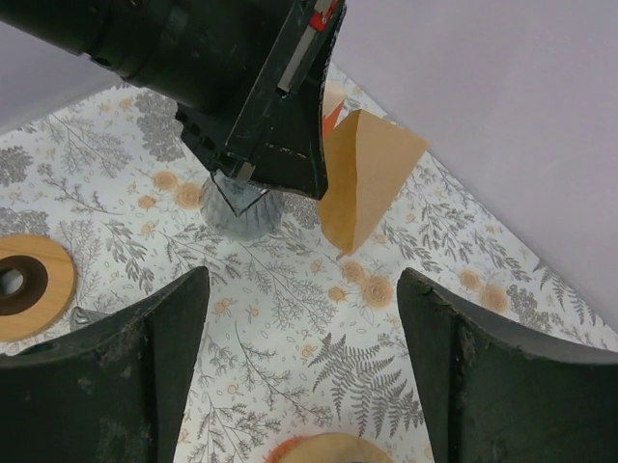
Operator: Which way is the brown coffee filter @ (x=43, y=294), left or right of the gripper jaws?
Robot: Left
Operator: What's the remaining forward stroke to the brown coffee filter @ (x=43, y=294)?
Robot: 132 mm
